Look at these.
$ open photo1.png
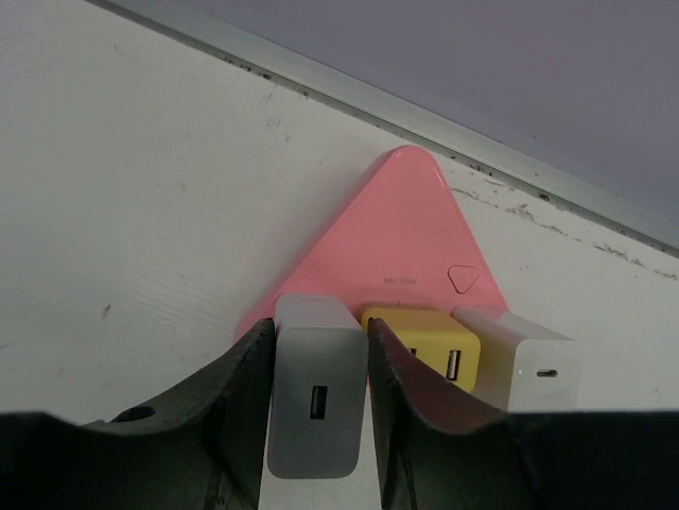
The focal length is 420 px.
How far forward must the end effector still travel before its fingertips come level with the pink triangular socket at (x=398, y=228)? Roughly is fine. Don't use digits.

three inches

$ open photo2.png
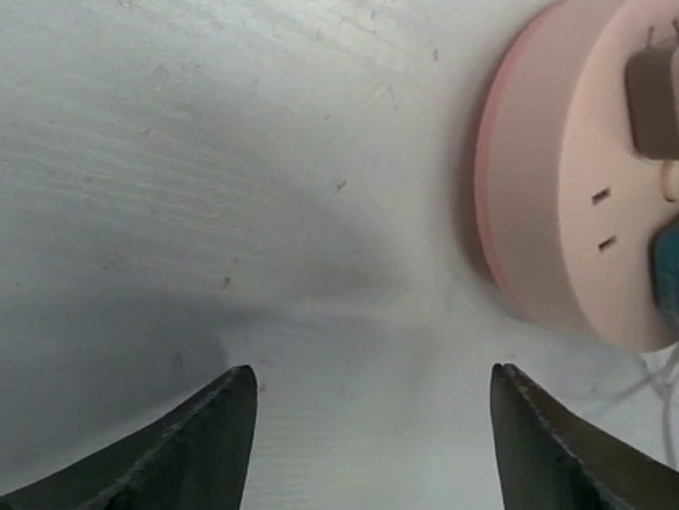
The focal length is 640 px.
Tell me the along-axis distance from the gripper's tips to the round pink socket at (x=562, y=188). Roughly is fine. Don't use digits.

one inch

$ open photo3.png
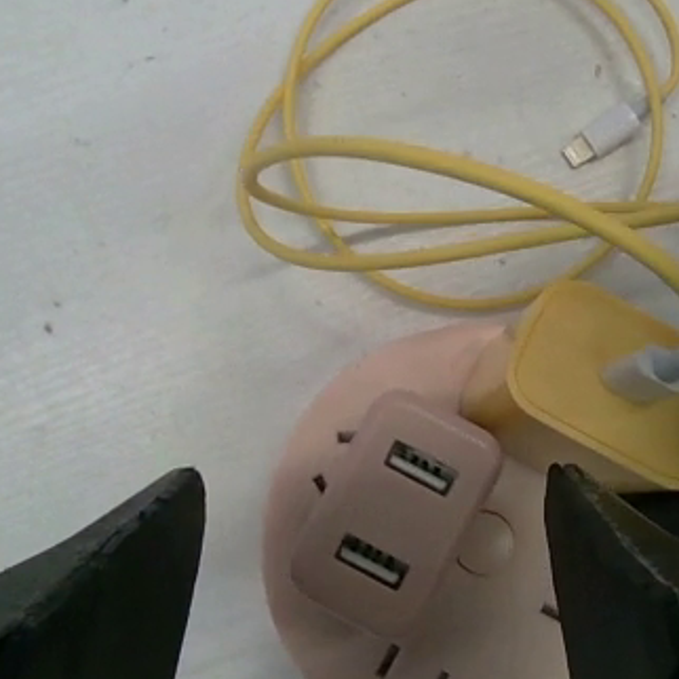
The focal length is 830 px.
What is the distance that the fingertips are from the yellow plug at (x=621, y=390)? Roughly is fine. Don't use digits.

two inches

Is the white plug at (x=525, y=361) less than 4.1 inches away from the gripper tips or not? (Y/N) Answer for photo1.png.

Y

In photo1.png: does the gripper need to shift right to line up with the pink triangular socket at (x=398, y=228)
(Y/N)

Y

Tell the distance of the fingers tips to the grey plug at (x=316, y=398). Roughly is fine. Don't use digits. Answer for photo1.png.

one inch

